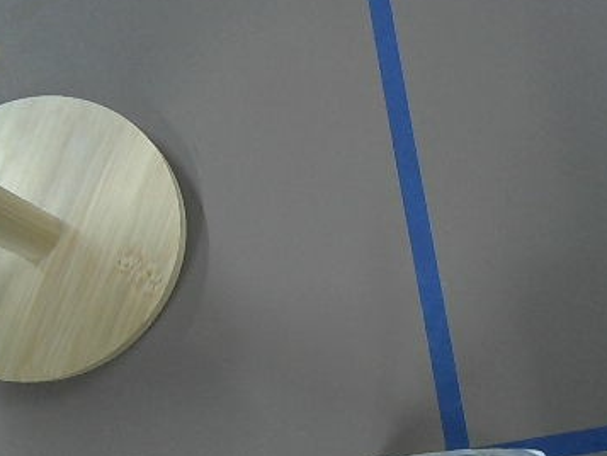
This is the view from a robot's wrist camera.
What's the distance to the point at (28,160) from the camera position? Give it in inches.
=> 14.4
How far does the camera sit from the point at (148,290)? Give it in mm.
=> 345
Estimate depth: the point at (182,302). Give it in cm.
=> 35.5
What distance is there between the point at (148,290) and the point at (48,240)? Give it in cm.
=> 4.7
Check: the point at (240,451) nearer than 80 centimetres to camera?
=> yes
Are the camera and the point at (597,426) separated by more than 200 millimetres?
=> yes
